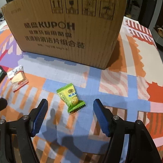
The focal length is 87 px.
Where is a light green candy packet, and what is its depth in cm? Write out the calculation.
Position in the image: (71, 98)
Edges: (64, 86), (77, 109)
Size in the image = √((77 - 64)² + (109 - 86)²) = 26 px
True size ≈ 4.3 cm
Distance from the camera = focal length · true size / size in the image = 87 · 4.3 / 26 = 14.4 cm
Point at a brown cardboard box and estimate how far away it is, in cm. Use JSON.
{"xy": [66, 26], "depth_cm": 11.2}
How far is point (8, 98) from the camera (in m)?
0.154
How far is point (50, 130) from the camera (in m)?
0.122
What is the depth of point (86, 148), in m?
0.102
